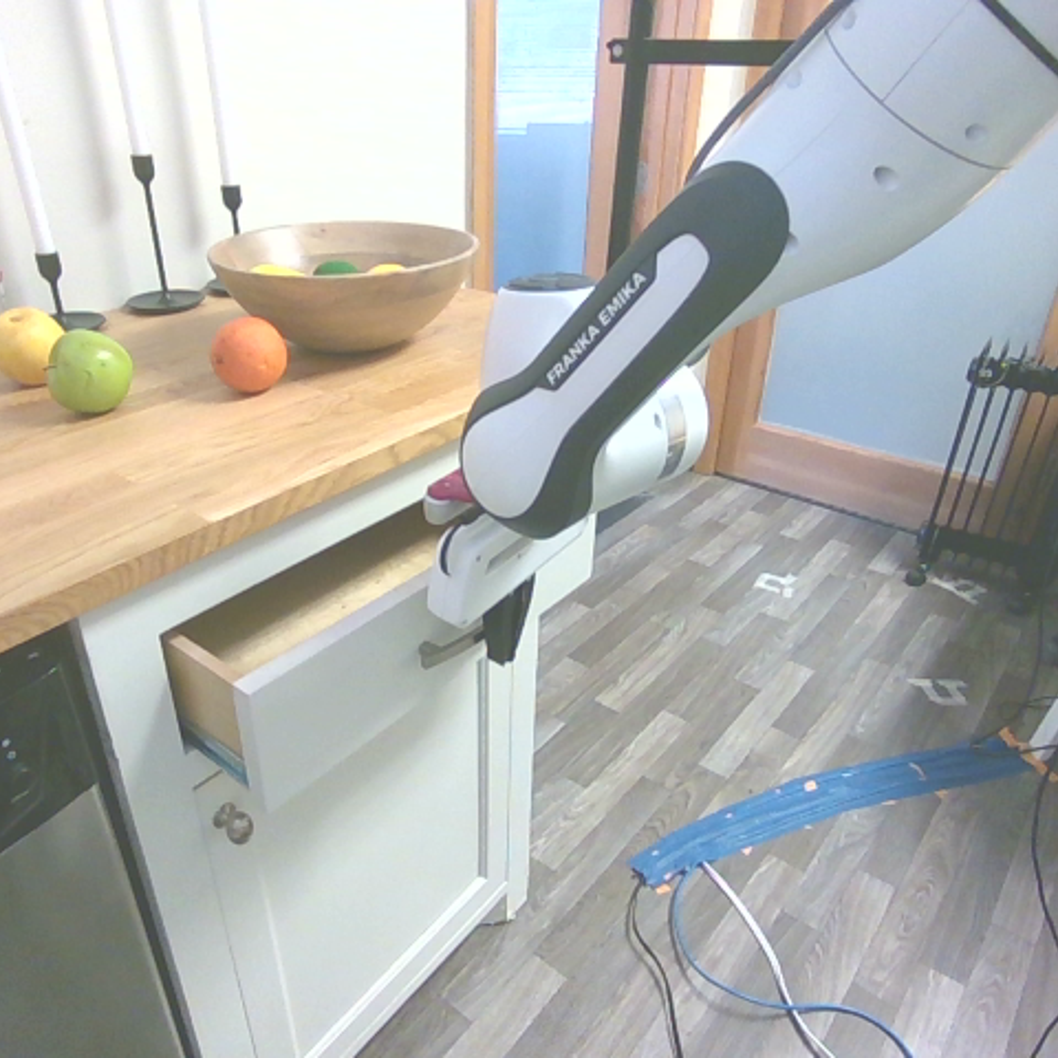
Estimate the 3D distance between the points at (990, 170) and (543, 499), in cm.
26.8
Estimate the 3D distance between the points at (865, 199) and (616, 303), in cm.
12.4
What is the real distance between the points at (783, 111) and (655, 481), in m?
0.227
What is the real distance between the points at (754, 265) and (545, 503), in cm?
17.5
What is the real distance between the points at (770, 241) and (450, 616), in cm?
36.0
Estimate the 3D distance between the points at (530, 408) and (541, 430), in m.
0.015
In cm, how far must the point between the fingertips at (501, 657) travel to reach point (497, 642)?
2.9
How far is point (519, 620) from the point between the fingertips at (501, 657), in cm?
4.8
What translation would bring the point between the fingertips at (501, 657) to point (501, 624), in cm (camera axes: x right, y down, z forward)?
-0.3, -3.5, -4.1
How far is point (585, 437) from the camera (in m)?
0.489
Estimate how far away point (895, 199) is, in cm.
39.7
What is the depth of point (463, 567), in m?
0.641
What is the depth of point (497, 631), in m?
0.763
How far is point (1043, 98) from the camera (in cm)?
36.5
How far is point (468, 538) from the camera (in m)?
0.645
